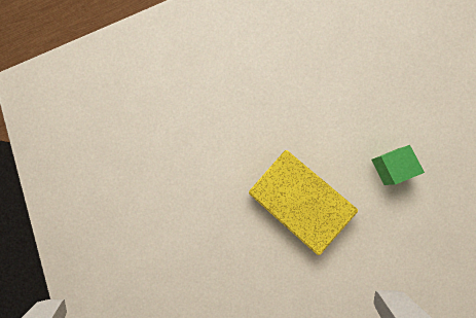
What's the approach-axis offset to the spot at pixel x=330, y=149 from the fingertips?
11.6in.
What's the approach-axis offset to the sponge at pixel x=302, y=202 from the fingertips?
9.9in.
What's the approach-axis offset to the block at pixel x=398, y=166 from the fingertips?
9.8in.
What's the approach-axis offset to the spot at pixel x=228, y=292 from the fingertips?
9.3in.
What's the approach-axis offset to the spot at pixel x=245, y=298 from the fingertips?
9.1in.
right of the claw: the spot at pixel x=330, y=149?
Yep.
